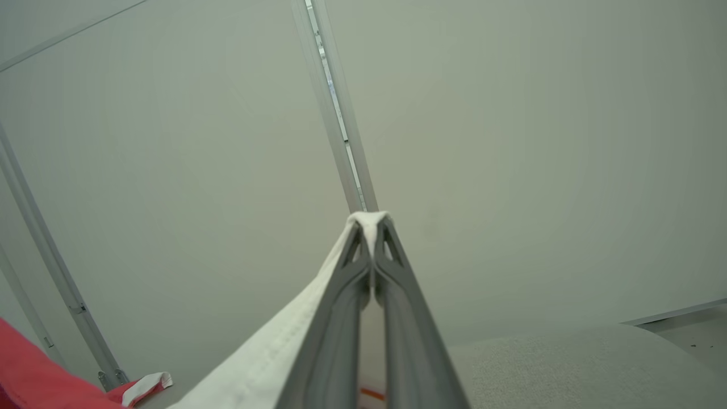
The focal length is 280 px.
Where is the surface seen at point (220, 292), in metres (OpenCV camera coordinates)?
(-0.394, 0.245, 0.766)

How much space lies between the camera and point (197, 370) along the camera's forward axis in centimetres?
82.4

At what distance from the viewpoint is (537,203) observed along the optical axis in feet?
2.045

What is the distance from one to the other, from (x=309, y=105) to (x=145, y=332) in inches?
33.07

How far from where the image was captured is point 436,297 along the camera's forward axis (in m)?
0.697

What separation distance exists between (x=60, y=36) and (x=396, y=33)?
0.833 meters

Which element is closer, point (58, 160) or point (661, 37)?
point (661, 37)

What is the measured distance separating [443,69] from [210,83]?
0.535 metres

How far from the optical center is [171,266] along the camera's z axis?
765mm

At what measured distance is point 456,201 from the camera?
646 mm

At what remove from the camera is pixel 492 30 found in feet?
1.854

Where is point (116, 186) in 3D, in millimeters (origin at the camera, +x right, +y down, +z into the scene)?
(-665, -46, 732)

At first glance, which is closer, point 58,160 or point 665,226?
point 665,226

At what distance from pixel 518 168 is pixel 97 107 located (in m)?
1.043

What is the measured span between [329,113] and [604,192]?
0.634 m

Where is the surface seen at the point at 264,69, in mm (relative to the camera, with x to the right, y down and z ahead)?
(-224, -307, 631)

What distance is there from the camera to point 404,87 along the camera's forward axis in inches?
23.98

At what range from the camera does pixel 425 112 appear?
0.615 metres

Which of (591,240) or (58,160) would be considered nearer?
(591,240)

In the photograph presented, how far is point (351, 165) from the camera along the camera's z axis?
65.8 centimetres

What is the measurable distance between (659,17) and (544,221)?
0.468 metres
